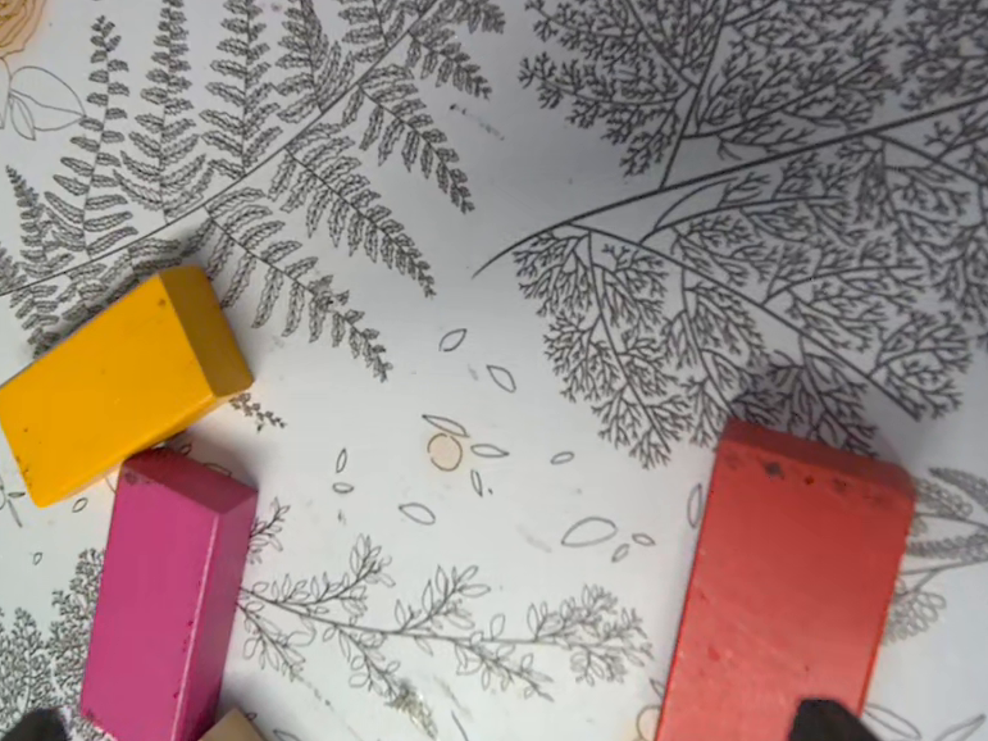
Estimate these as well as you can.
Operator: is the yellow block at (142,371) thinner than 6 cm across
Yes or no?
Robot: Yes
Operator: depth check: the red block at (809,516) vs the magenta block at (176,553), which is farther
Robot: The magenta block
